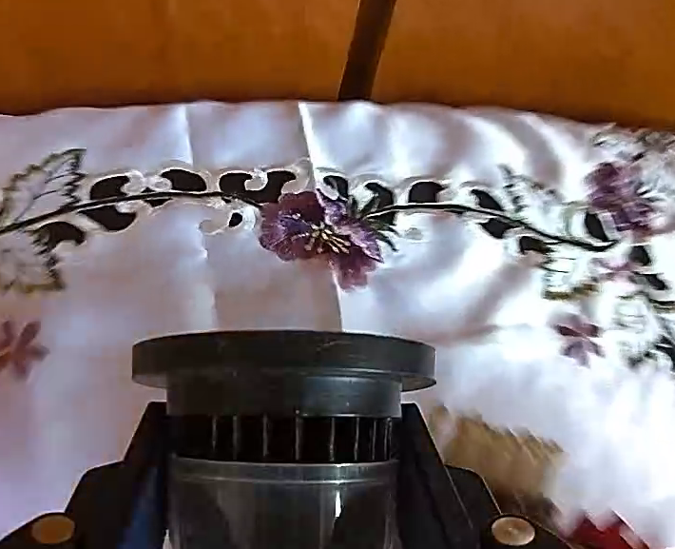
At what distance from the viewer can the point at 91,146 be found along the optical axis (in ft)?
0.921

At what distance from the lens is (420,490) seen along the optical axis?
3.67 inches

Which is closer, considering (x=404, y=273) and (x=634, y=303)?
(x=404, y=273)

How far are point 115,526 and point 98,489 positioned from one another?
10 millimetres

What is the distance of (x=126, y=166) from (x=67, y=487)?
6.35 inches

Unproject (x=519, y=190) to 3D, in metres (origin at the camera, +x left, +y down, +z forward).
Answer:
(-0.107, -0.048, 0.328)

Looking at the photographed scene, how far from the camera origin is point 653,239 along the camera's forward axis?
1.112 ft

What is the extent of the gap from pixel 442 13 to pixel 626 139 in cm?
17.0

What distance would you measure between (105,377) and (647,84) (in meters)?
0.485

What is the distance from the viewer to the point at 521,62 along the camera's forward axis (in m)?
0.406

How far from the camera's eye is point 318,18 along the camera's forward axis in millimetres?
343

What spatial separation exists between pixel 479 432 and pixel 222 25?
10.88 inches

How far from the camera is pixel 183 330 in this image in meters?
0.231

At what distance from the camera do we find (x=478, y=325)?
10.62 inches

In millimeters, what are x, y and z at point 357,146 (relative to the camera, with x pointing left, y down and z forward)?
(-12, -72, 323)

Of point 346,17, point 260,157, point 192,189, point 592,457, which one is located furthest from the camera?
point 346,17

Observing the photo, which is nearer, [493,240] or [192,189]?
[192,189]

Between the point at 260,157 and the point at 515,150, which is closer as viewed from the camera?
the point at 260,157

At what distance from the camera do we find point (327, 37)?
35.7 cm

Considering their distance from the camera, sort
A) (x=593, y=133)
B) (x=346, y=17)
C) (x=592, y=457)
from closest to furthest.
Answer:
(x=592, y=457) < (x=346, y=17) < (x=593, y=133)

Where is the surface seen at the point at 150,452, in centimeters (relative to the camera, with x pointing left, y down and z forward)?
(3.2, 3.1, 9.5)

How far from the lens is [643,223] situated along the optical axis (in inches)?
13.58

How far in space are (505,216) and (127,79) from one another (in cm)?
24.6
